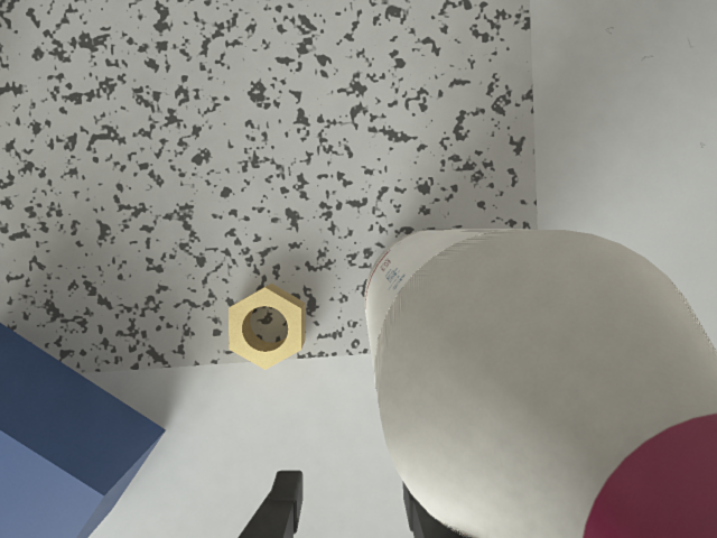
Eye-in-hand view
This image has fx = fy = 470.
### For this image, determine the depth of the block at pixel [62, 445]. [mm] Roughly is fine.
181 mm.

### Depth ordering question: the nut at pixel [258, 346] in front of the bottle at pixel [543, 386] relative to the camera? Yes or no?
No.

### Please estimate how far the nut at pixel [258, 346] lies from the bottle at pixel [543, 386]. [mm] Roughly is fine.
168 mm.

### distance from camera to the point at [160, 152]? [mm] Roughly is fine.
218 mm.

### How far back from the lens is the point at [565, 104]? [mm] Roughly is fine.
218 mm.

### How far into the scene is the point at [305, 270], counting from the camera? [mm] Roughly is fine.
223 mm.

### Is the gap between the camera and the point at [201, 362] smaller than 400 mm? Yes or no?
Yes.

